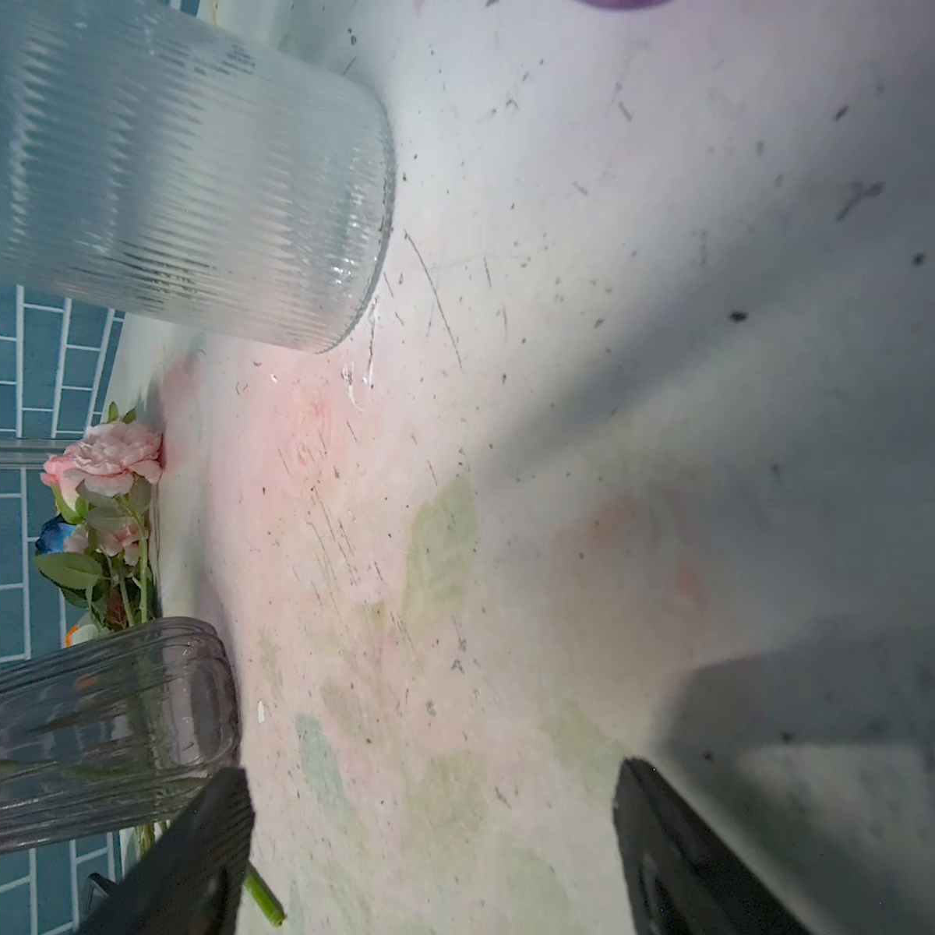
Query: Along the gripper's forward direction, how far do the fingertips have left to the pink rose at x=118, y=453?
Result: The fingertips would draw level with the pink rose at x=118, y=453 after a forward move of 31.5 centimetres.
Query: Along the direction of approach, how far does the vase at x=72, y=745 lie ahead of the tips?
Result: Projected onto the approach axis, the distance from the fingertips to the vase at x=72, y=745 comes to 11.9 centimetres.
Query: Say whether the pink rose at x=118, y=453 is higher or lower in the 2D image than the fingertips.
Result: In the 2D image, the pink rose at x=118, y=453 appears higher than the fingertips.
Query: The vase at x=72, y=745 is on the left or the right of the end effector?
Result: To line up with the vase at x=72, y=745, the gripper must shift left.
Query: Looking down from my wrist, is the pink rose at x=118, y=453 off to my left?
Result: yes
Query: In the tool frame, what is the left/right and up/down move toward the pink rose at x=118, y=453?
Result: The sideways and vertical offset from the gripper's axis to the pink rose at x=118, y=453 is 23.8 centimetres left and 7.8 centimetres down.
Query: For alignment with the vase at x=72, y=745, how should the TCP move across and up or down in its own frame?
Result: To center the vase at x=72, y=745 on the tool axis, the gripper moves 17.7 centimetres left and 14.2 centimetres down.
